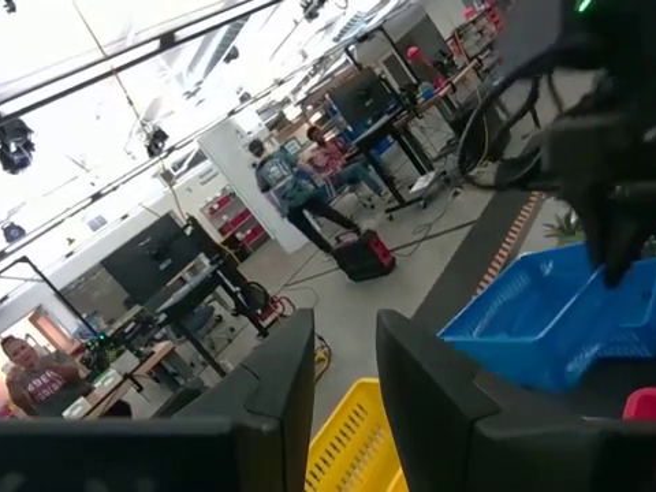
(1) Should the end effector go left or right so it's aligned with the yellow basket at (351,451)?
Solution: right
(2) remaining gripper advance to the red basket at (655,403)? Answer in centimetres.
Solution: 18.5
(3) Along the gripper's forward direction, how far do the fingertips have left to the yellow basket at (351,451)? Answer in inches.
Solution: 8.0
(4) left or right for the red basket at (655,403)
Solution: right
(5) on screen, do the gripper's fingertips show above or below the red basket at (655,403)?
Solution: above
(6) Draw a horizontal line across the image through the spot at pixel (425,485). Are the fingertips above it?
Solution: yes
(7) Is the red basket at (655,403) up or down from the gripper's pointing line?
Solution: down
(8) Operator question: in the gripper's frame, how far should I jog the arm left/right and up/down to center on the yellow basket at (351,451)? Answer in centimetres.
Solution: right by 2.9; down by 24.0
